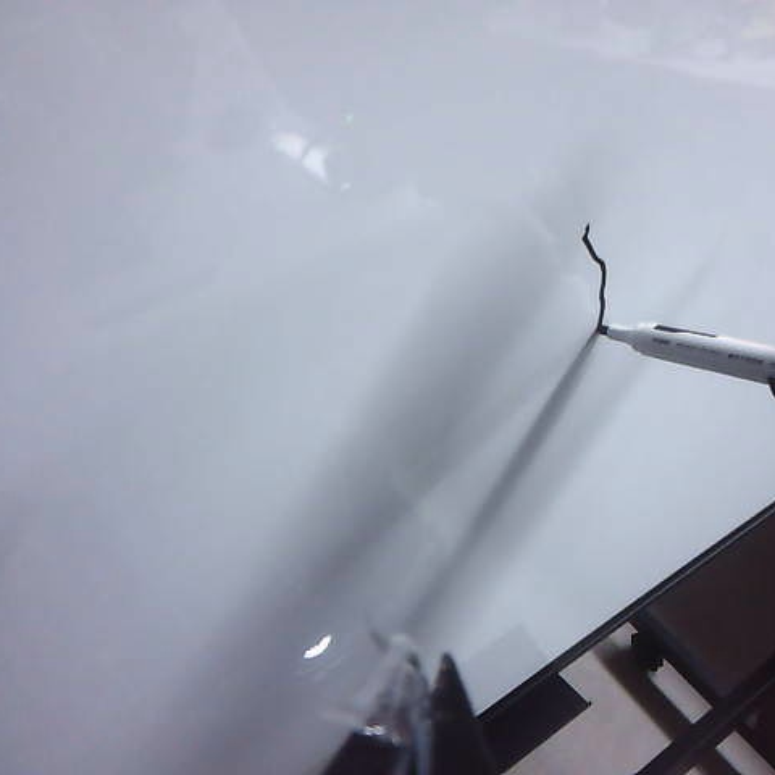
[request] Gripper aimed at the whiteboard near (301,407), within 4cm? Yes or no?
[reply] no
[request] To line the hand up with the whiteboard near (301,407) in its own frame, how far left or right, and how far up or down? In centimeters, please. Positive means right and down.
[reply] (-6.3, 5.5)
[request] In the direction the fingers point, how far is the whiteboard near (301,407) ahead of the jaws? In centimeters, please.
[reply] 16.3
